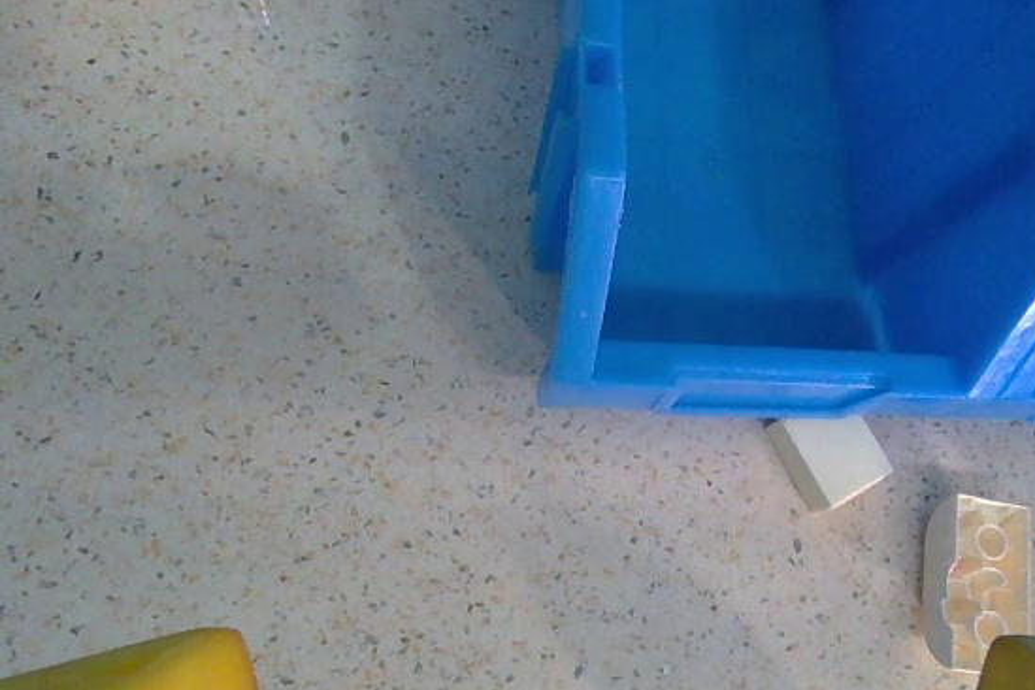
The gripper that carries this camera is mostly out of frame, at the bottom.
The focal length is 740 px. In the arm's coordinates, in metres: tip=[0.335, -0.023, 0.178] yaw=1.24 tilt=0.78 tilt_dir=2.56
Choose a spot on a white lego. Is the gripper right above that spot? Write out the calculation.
White lego: pixel (977, 538)
Where the gripper would land: (499, 635)
Gap right in the image ≈ 0.175 m
Gap up in the image ≈ 0.036 m
Image right, in the arm's axes = (cos(yaw), sin(yaw)) = (cos(1.24), sin(1.24)) = (0.325, 0.946)
Image up, in the arm's axes = (-sin(yaw), cos(yaw)) = (-0.946, 0.325)
Move = gap right × image right + gap up × image up = 0.175 × (0.325, 0.946) + 0.036 × (-0.946, 0.325) = (0.023, 0.177) m
New position = tip + move = (0.335, -0.023) + (0.023, 0.177) = (0.358, 0.154) m
Distance to move = √(0.023² + 0.177²) = 0.178 m
Lined up (within 0.02 m)? 0.178 ≥ 0.02, so no
